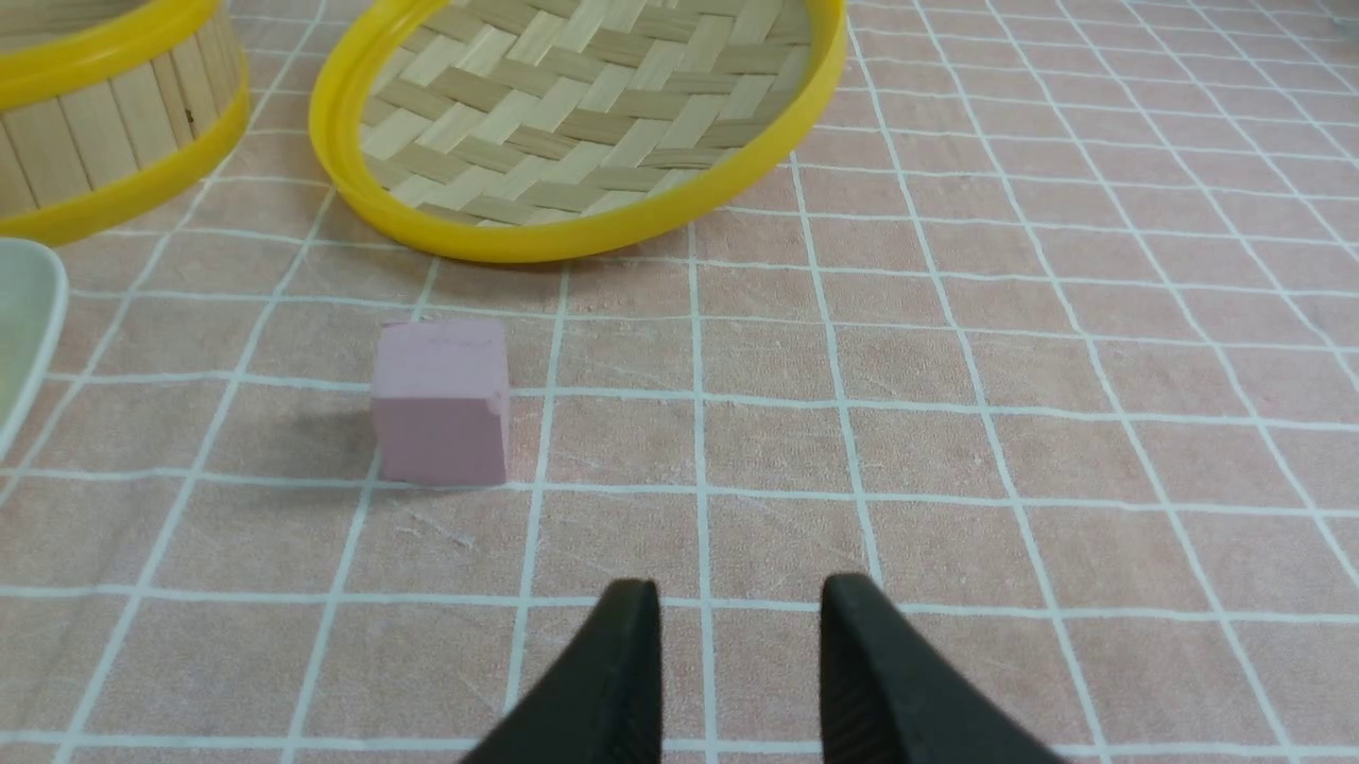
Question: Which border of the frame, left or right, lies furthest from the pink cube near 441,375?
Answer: right

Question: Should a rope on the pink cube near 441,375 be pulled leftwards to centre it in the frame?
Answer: no

